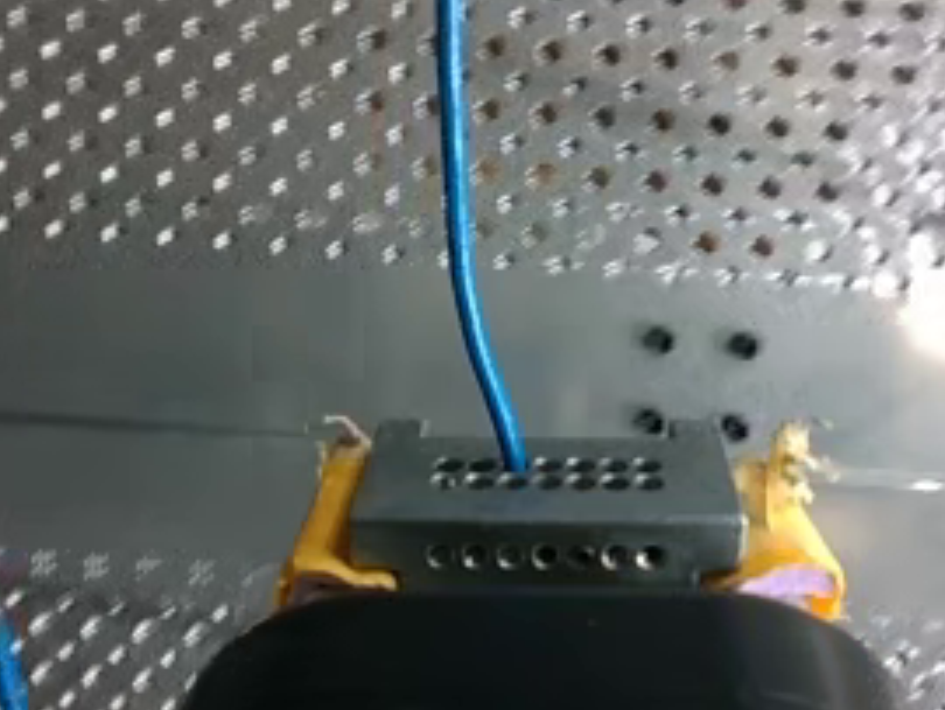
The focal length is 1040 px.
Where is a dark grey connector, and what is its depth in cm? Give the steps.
Location: (540, 491)
Edges: (351, 505), (740, 505)
Span in the image = 740 − 351 = 389 px
Physical span ≈ 4.2 cm
Distance from the camera = focal length × physical span ÷ span in the image = 1040 × 4.2 ÷ 389 = 11.2 cm
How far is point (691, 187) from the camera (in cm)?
36.5
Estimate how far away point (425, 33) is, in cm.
35.6
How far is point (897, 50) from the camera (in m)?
0.354
